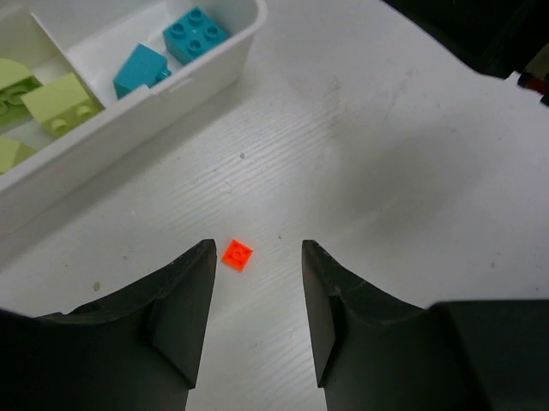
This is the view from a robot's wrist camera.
Prompt: Which sits in front relative to the camera, the white tray or the yellow-green lego at <60, 104>? Answer in JSON.
Response: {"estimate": "yellow-green lego"}

Prompt: Say the depth of the cyan lego at <195, 33>. Use inches. Answer in JSON.
Response: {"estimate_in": 8.8}

Prompt: To grasp the tiny orange-red lego at <237, 256>, what opening width is needed in inches? Answer in JSON.
Response: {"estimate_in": 0.6}

Prompt: the depth at the tiny orange-red lego at <237, 256> in inches? Answer in JSON.
Response: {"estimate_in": 9.0}

